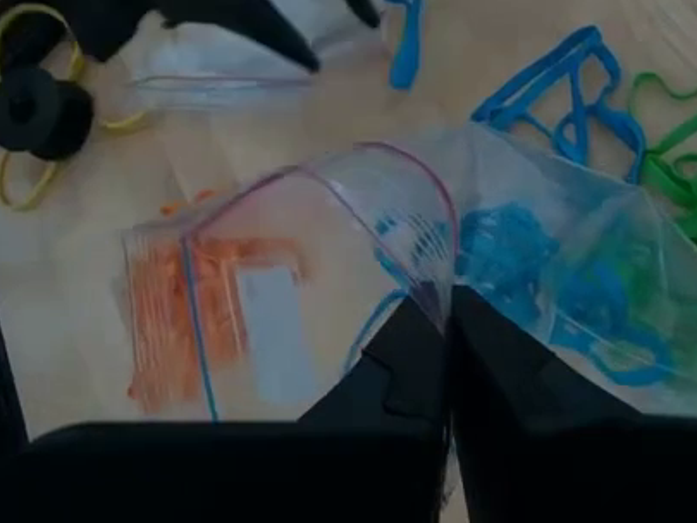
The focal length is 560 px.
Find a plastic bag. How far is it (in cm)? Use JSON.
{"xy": [264, 274], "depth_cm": 34.5}
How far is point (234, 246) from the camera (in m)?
0.36
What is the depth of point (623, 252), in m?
0.25
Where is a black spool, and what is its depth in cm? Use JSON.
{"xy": [42, 107], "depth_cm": 41.7}
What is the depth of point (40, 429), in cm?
40.4
